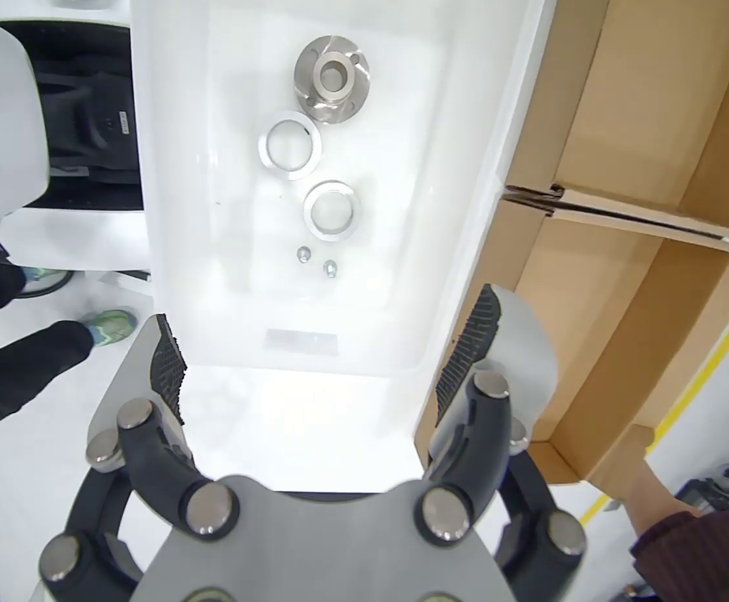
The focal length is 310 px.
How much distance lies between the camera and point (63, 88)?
18.20 inches

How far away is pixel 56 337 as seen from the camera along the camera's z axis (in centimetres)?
73.3

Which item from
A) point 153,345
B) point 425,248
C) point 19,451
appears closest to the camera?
point 153,345

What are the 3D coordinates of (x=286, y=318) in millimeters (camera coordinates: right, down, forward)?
(-84, 18, 313)

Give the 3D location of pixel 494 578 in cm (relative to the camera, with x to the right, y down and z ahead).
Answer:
(2.2, 4.6, 5.2)

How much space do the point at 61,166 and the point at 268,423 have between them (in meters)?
0.61

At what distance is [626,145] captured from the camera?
11.15 inches

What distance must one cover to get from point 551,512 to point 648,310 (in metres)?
0.39

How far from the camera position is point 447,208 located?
0.944 ft

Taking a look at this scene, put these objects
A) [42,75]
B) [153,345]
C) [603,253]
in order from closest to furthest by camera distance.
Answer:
[153,345] < [603,253] < [42,75]

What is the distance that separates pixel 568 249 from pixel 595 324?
11.2 cm

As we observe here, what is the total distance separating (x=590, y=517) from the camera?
81.33 inches

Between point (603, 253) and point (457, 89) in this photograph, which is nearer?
point (457, 89)

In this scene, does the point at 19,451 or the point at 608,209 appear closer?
the point at 608,209

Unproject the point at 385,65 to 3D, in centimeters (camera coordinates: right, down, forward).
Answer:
(1.5, -17.7, 22.9)

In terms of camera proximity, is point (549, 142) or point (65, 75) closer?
point (549, 142)

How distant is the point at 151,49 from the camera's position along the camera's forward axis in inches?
5.30

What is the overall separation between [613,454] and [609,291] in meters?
0.27

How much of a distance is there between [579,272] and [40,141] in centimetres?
53.3

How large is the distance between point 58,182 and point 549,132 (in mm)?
781

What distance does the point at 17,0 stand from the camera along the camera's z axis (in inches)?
14.13

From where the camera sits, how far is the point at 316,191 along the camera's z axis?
255mm

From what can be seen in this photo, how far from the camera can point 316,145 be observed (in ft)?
0.77
